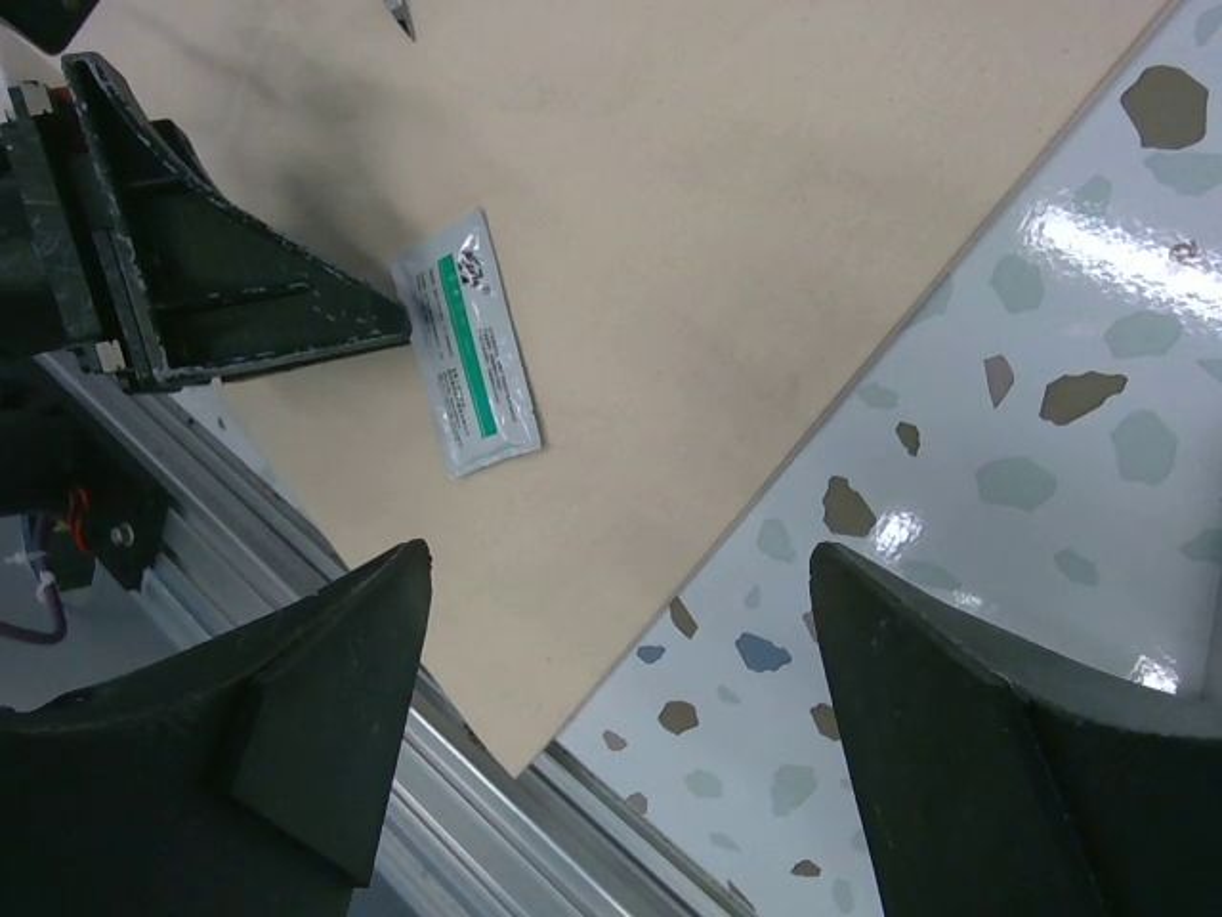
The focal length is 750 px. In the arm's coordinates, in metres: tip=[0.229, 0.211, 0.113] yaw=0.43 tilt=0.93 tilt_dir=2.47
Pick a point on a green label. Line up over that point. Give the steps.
Green label: at (451, 287)
Where the gripper would land: (789, 505)
Error right in the image ≈ -0.133 m
Error up in the image ≈ 0.077 m
Image right, in the arm's axes = (cos(yaw), sin(yaw)) = (cos(0.43), sin(0.43)) = (0.909, 0.417)
Image up, in the arm's axes = (-sin(yaw), cos(yaw)) = (-0.417, 0.909)
Move = error right × image right + error up × image up = -0.133 × (0.909, 0.417) + 0.077 × (-0.417, 0.909) = (-0.153, 0.015) m
New position = tip + move = (0.229, 0.211) + (-0.153, 0.015) = (0.076, 0.226) m
Distance to move = √((-0.153)² + 0.015²) = 0.154 m
Lined up already (within 0.02 m)? 0.154 ≥ 0.02, so no
